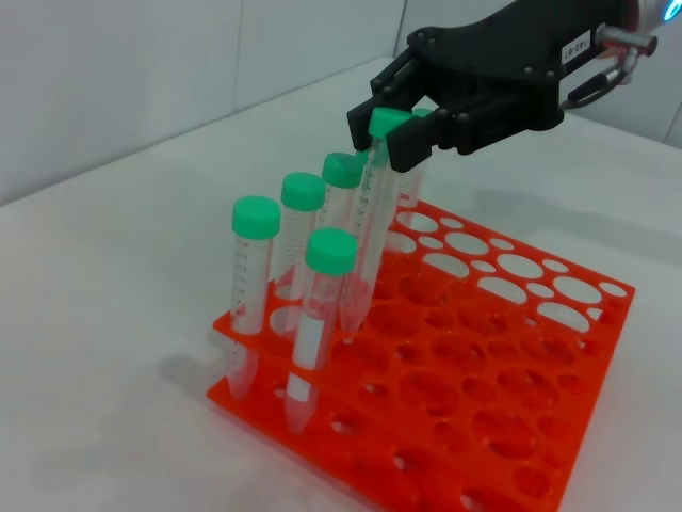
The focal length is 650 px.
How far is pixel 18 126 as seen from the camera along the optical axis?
439 mm

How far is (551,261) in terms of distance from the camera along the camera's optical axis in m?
0.425

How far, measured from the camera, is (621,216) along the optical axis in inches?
24.23

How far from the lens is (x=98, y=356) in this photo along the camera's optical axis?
1.135 feet

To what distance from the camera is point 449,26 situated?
89.7 centimetres

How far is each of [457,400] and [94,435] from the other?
0.167 meters

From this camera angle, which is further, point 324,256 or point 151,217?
point 151,217

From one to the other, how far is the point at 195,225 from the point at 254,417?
193 mm

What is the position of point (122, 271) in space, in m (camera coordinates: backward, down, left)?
(-0.411, 0.008, 0.134)

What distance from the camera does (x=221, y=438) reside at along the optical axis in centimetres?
31.4

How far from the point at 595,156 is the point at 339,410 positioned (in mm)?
542

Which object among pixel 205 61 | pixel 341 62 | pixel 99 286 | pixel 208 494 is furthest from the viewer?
pixel 341 62

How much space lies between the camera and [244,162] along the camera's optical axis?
571 mm

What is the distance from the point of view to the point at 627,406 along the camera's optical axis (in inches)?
15.25

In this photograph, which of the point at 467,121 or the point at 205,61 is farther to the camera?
the point at 205,61

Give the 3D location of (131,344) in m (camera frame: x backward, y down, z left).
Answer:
(-0.358, 0.047, 0.111)

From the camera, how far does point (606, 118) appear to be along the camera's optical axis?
86.1cm

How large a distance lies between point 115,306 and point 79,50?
0.639ft

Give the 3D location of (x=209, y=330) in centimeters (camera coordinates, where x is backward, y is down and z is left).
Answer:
(-37.9, 4.2, 7.3)

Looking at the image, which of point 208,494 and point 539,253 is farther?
point 539,253

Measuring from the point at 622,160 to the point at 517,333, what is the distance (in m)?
0.487

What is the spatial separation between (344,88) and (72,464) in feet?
1.950

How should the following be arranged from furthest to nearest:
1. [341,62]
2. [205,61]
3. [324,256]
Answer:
1. [341,62]
2. [205,61]
3. [324,256]
